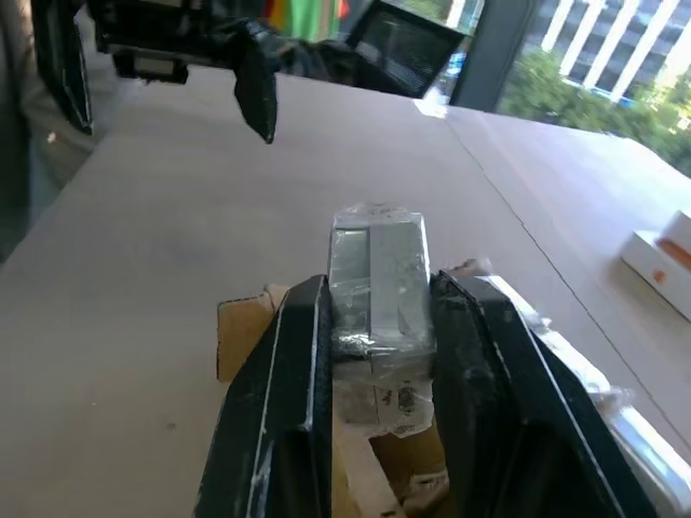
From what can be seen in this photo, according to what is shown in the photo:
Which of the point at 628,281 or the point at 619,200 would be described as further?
the point at 619,200

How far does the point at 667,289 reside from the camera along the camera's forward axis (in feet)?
1.092

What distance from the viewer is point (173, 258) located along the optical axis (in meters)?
0.262

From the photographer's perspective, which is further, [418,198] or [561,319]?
[418,198]

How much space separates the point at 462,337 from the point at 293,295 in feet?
0.107

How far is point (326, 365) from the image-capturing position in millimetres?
71

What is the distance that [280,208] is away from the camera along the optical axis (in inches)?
12.77

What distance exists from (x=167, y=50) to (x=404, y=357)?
189mm

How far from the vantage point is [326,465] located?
2.53 inches

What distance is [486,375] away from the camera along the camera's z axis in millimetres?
64

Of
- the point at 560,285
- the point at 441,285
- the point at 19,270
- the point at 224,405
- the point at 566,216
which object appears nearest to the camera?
the point at 224,405

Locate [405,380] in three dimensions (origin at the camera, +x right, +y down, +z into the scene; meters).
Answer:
(0.014, 0.024, 0.087)

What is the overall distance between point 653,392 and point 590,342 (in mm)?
42

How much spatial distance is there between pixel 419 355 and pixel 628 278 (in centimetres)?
34.5

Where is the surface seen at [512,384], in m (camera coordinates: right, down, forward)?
(0.025, 0.018, 0.060)

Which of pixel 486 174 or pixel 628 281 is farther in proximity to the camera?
pixel 486 174

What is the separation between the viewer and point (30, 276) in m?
0.231

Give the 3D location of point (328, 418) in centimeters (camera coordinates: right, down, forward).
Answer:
(-0.1, 2.5, 6.8)

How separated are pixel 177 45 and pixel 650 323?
350mm

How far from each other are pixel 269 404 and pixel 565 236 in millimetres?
385

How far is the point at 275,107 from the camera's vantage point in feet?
0.663

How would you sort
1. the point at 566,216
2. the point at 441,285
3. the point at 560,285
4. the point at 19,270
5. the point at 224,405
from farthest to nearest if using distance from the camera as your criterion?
the point at 566,216 > the point at 560,285 > the point at 19,270 > the point at 441,285 > the point at 224,405

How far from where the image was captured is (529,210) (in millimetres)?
408
